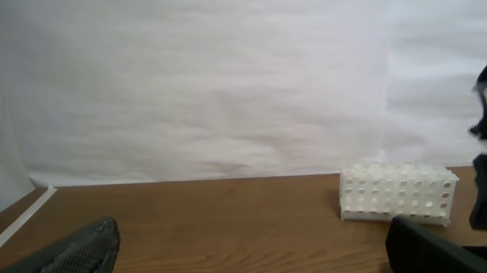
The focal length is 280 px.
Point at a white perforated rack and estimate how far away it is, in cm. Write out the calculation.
Location: (387, 190)
Endpoints: (340, 189), (452, 195)
Apparent size = √((452 - 340)² + (195 - 189)²) = 112 px
Physical size ≈ 19.2 cm
Depth = focal length · physical size / apparent size = 280 · 19.2 / 112 = 48.0 cm
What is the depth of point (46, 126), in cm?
67.6
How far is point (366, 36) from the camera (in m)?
0.589
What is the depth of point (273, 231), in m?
0.488
